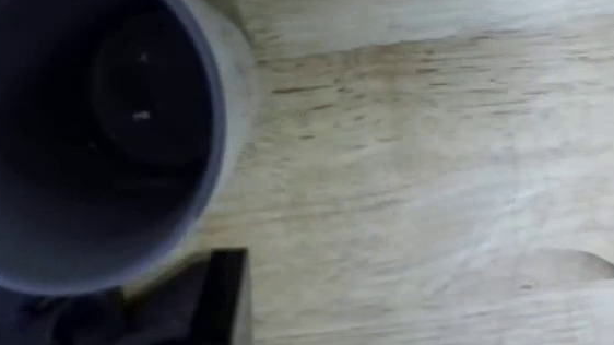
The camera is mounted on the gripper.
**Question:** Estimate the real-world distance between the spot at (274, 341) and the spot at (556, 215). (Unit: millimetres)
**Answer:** 124 millimeters

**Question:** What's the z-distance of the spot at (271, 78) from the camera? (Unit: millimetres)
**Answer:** 308 millimeters

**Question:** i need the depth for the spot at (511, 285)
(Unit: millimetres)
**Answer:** 317 millimeters

